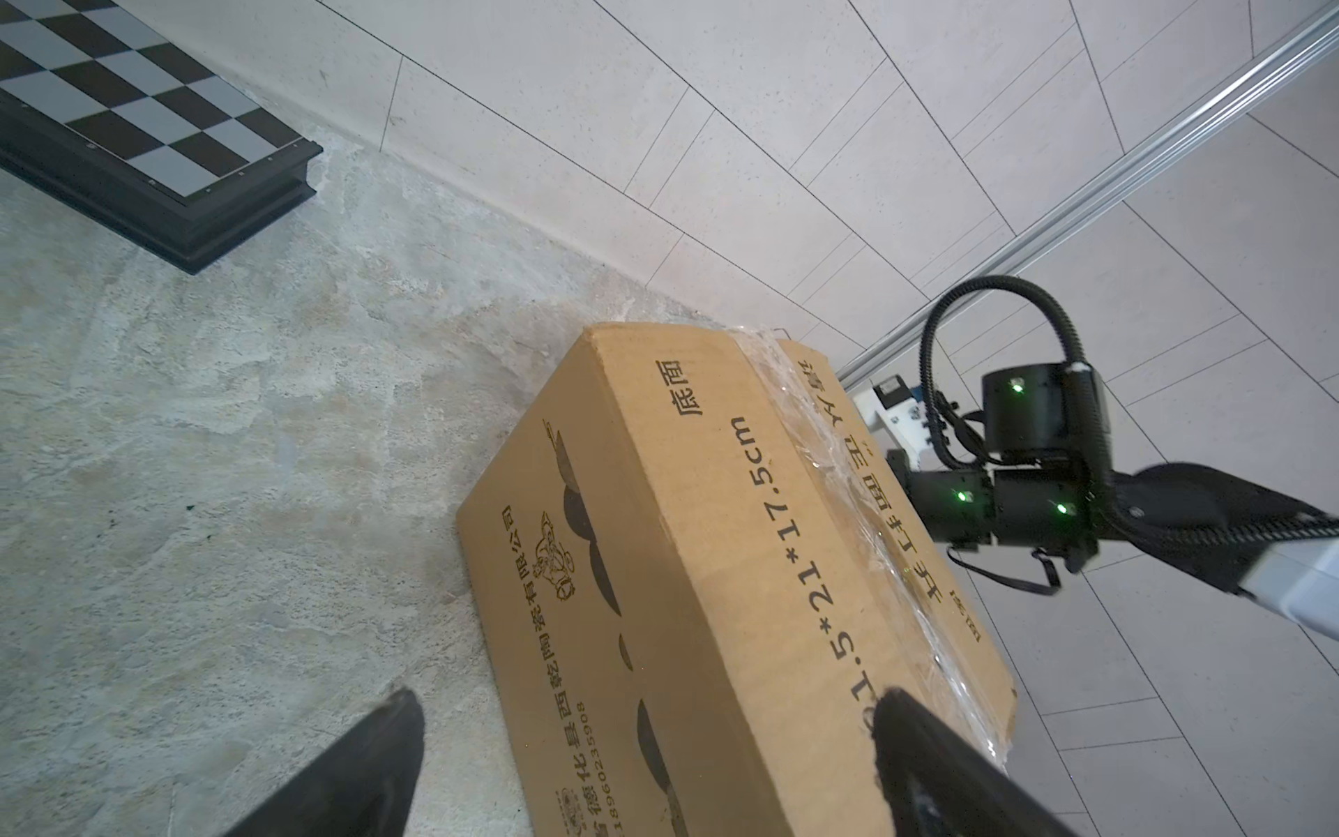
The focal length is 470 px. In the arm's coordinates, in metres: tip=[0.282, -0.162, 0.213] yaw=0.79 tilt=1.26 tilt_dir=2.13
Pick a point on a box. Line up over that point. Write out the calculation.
Box: pixel (704, 629)
Spot straight below the gripper: (387, 814)
Gap right in the picture ~ 0.043 m
Gap up in the picture ~ 0.034 m
Picture right, in the arm's axes = (cos(yaw), sin(yaw)) = (cos(0.79), sin(0.79)) = (0.704, 0.710)
Picture up, in the arm's axes = (-sin(yaw), cos(yaw)) = (-0.710, 0.704)
Move = gap right * picture right + gap up * picture up = 0.043 * (0.704, 0.710) + 0.034 * (-0.710, 0.704) = (0.006, 0.054) m
Target = tip + move = (0.282, -0.162) + (0.006, 0.054) = (0.288, -0.108) m
Length of the move = sqrt(0.006**2 + 0.054**2) = 0.054 m
Lined up before the move (within 0.02 m)? 0.054 >= 0.02, so no
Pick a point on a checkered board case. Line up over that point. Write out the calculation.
Checkered board case: pixel (100, 85)
Spot straight below the gripper: (387, 814)
Gap right in the picture ~ -0.269 m
Gap up in the picture ~ 0.303 m
Picture right, in the arm's axes = (cos(yaw), sin(yaw)) = (cos(0.79), sin(0.79)) = (0.704, 0.710)
Picture up, in the arm's axes = (-sin(yaw), cos(yaw)) = (-0.710, 0.704)
Move = gap right * picture right + gap up * picture up = -0.269 * (0.704, 0.710) + 0.303 * (-0.710, 0.704) = (-0.405, 0.022) m
Target = tip + move = (0.282, -0.162) + (-0.405, 0.022) = (-0.123, -0.140) m
Length of the move = sqrt((-0.405)**2 + 0.022**2) = 0.406 m
Lined up before the move (within 0.02 m)? 0.406 >= 0.02, so no
